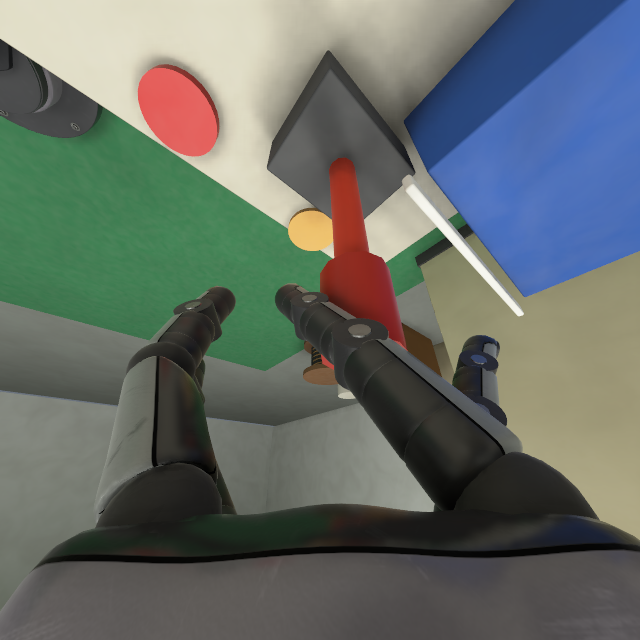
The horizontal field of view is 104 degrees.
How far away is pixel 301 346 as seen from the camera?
2439 mm

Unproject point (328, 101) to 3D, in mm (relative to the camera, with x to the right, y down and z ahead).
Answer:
(6, -150, 170)

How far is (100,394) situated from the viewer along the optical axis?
3715 millimetres

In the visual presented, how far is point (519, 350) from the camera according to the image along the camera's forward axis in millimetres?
929

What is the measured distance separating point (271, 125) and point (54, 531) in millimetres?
5641

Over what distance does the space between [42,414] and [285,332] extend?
436.5 cm

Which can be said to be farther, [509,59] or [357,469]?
[357,469]

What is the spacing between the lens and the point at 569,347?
0.827 metres

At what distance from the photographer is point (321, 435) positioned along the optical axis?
4677 millimetres

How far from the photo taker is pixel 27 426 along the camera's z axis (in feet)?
11.765

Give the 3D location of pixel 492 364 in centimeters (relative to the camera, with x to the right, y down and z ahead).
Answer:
(7.9, 2.0, 11.3)

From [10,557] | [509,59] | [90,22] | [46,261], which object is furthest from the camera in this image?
[10,557]

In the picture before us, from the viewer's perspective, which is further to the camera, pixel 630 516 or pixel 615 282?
pixel 615 282

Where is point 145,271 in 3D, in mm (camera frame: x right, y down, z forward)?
(-1096, -305, 1552)

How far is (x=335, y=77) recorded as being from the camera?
6.29 inches

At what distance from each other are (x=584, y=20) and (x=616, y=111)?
0.054 m

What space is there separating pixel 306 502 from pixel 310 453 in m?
0.767

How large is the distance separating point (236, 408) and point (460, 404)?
16.335ft

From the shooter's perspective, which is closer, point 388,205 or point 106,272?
point 388,205

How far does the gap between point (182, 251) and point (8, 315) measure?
1.790 metres

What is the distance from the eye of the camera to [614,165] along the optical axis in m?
0.168

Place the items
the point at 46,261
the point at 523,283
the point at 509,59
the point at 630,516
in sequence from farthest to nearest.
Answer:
the point at 46,261 > the point at 630,516 > the point at 523,283 > the point at 509,59

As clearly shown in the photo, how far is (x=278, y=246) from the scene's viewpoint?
4.584 ft
